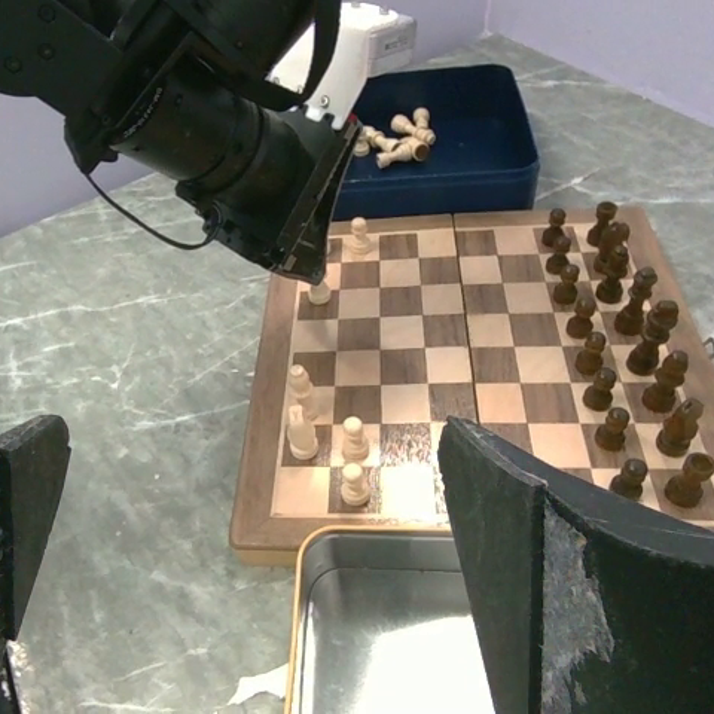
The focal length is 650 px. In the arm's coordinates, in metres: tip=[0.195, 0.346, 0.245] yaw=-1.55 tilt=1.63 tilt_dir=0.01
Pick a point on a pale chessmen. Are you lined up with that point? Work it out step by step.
Pale chessmen: pixel (354, 484)
Going straight down, the gripper lands: below the image
Gap right in the image: about 0.022 m
Gap up in the image: about 0.102 m
Image right, in the arm's axes = (cos(yaw), sin(yaw)) = (cos(-1.55), sin(-1.55)) = (0.021, -1.000)
Image up, in the arm's axes = (-sin(yaw), cos(yaw)) = (1.000, 0.021)
Move = gap right * image right + gap up * image up = 0.022 * (0.021, -1.000) + 0.102 * (1.000, 0.021) = (0.102, -0.020) m
New position = tip + move = (0.195, 0.346) + (0.102, -0.020) = (0.297, 0.326) m
Distance to move = sqrt(0.102^2 + (-0.020)^2) = 0.104 m
Lined up (within 0.02 m)? 0.104 >= 0.02, so no
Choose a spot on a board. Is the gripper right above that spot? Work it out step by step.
Board: pixel (433, 342)
Going straight down, the gripper lands: below the image
Gap right in the image: about 0.084 m
Gap up in the image: about 0.216 m
Image right, in the arm's axes = (cos(yaw), sin(yaw)) = (cos(-1.55), sin(-1.55)) = (0.021, -1.000)
Image up, in the arm's axes = (-sin(yaw), cos(yaw)) = (1.000, 0.021)
Move = gap right * image right + gap up * image up = 0.084 * (0.021, -1.000) + 0.216 * (1.000, 0.021) = (0.218, -0.079) m
New position = tip + move = (0.195, 0.346) + (0.218, -0.079) = (0.413, 0.267) m
Distance to move = sqrt(0.218^2 + (-0.079)^2) = 0.232 m
Lined up (within 0.02 m)? 0.232 >= 0.02, so no
